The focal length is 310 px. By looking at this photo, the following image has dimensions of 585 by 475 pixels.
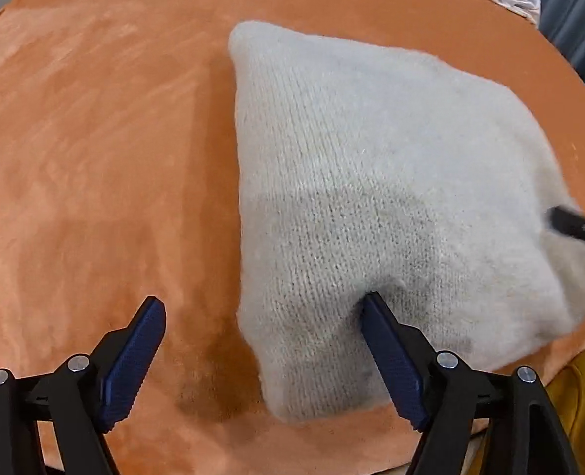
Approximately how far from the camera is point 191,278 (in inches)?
6.56

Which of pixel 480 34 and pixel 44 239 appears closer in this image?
pixel 44 239

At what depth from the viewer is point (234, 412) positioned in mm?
143

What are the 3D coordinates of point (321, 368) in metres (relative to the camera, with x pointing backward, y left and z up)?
(-0.106, -0.011, -0.048)

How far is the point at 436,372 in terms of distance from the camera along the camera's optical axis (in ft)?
0.236

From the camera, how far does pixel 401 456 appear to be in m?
0.148

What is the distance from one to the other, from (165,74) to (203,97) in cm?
5.3

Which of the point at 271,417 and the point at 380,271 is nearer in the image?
the point at 380,271

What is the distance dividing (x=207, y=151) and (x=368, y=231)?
13.6 cm

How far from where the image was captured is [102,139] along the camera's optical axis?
0.640 feet

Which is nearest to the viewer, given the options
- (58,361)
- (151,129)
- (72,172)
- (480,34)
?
(58,361)

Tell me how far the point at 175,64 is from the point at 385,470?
36.7 centimetres

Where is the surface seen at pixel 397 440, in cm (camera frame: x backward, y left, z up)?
(-15.0, -6.7, -12.4)

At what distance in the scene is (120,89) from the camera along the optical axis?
21.9 centimetres

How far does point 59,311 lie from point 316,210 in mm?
158

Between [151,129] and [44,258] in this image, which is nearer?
[44,258]

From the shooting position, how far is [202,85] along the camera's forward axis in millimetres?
232

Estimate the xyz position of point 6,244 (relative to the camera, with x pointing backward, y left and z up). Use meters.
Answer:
(-0.146, 0.199, -0.008)

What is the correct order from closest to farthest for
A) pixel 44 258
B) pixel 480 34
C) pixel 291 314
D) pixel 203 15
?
pixel 291 314
pixel 44 258
pixel 203 15
pixel 480 34

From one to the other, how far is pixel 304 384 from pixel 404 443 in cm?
10.8

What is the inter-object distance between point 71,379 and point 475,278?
14.9cm

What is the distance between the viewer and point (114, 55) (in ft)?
0.785

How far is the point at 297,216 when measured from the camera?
12.2 cm
